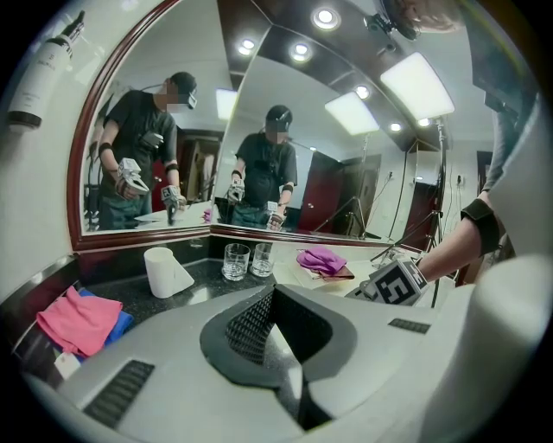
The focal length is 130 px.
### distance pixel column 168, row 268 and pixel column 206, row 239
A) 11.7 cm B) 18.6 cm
B) 18.6 cm

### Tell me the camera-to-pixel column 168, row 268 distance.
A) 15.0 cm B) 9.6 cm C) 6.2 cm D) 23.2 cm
D) 23.2 cm

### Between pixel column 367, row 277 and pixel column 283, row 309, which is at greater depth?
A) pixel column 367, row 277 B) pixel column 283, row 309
A) pixel column 367, row 277

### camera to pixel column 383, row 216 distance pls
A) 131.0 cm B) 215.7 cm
A) 131.0 cm

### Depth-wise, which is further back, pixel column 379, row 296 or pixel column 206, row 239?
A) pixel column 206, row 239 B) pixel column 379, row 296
A) pixel column 206, row 239

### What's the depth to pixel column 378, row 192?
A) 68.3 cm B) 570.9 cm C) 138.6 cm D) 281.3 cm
C) 138.6 cm

